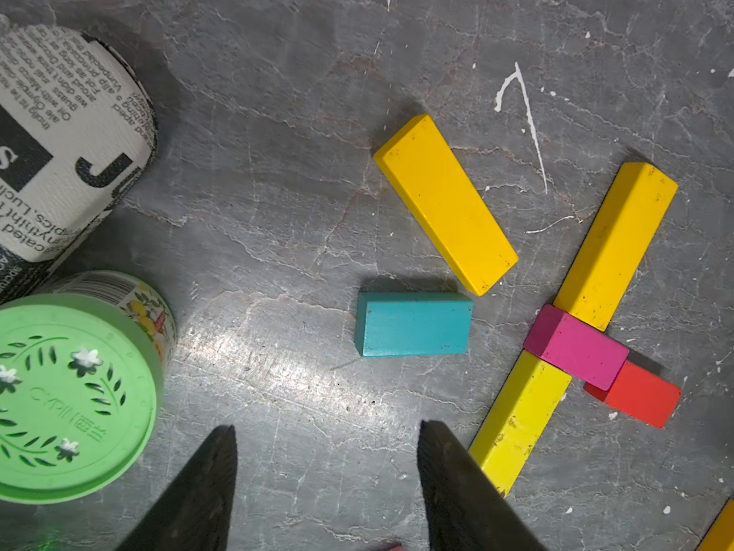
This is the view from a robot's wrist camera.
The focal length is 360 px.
From where this photo was taken, how far away is the yellow bar seen at (417, 160)?
A) 4.6 inches
B) 2.0 inches
C) 3.1 inches
D) 6.9 inches
Answer:
D) 6.9 inches
The magenta block seen at (564, 342): nearer than 3 inches to the end effector's fingertips?
A) No
B) Yes
Answer:
A) No
Looking down the gripper's axis, how far ahead of the tips is the short yellow block seen at (528, 398)?
A) 3.5 inches
B) 5.5 inches
Answer:
A) 3.5 inches
How much more must the gripper move forward for its fingers to be level with the red block seen at (639, 394)?
A) 2.3 inches
B) 4.1 inches
C) 7.3 inches
Answer:
B) 4.1 inches
How much do I need to move up or down, in my own frame, to center the gripper on the yellow bar seen at (417, 160)?
A) 1.7 inches up
B) 1.7 inches down
Answer:
A) 1.7 inches up
